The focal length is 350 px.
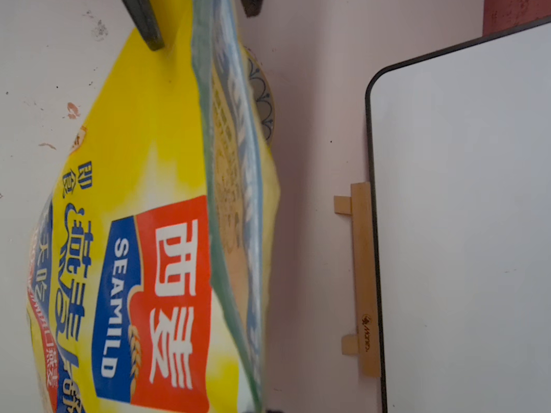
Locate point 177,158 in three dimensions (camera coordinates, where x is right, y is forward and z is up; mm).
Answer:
(-37, 131, 17)

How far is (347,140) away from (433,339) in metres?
0.230

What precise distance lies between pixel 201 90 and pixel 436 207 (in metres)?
0.289

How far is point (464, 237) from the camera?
33.3 cm

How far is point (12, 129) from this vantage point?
27.4cm

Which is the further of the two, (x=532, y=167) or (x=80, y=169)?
(x=532, y=167)

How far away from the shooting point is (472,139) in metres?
0.333

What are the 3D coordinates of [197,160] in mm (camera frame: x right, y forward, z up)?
(-28, 124, 15)

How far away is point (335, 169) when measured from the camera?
42.9 centimetres

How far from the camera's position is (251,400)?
0.294 feet

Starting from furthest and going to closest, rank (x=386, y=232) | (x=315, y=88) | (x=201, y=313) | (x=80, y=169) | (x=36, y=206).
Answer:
(x=315, y=88)
(x=386, y=232)
(x=36, y=206)
(x=80, y=169)
(x=201, y=313)

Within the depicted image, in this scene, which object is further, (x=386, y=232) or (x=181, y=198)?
(x=386, y=232)

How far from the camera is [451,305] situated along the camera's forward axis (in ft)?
1.101

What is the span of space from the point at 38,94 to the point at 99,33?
74 mm

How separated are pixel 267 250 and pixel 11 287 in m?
0.268

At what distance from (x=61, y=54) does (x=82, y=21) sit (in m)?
0.035

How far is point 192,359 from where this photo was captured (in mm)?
111

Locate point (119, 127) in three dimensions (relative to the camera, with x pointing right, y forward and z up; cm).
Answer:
(-7.1, 15.7, 3.3)

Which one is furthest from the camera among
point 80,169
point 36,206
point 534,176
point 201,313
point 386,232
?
point 386,232

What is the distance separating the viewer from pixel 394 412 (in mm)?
359

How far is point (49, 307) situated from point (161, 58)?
0.428ft

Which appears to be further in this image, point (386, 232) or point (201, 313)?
point (386, 232)

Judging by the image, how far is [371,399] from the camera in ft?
1.399
